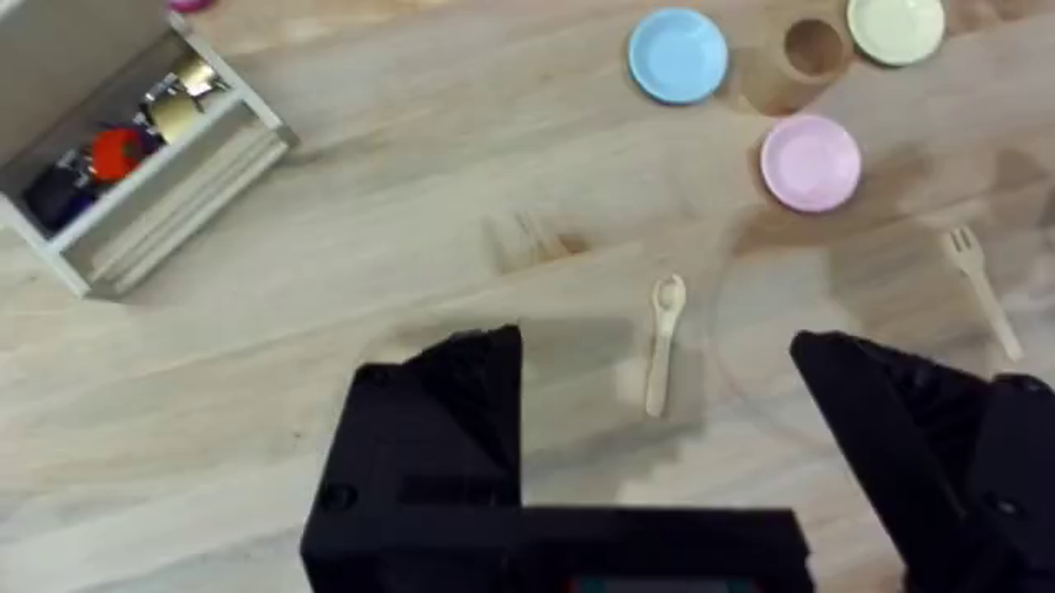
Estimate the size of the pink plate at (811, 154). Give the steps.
True span ≈ 7.9 cm
Edge pixels: (762, 163), (861, 163)
Span in pixels = 861 - 762 = 99 px
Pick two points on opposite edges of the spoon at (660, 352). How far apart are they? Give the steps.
True span ≈ 11.0 cm
Edge pixels: (652, 415), (672, 275)
Span in pixels = sqrt((672 - 652)^2 + (415 - 275)^2) = 141 px
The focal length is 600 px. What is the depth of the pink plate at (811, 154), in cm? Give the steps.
Depth = focal length * true span / span in pixels = 600 * 7.9 / 99 = 47.9 cm
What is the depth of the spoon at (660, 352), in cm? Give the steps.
Depth = focal length * true span / span in pixels = 600 * 11.0 / 141 = 46.8 cm
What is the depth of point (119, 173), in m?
0.432
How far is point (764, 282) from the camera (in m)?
0.472
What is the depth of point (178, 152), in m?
0.428
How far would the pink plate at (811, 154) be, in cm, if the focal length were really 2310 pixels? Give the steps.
Depth = focal length * true span / span in pixels = 2310 * 7.9 / 99 = 184.3 cm
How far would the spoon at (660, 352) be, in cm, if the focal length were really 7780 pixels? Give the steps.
Depth = focal length * true span / span in pixels = 7780 * 11.0 / 141 = 607.0 cm
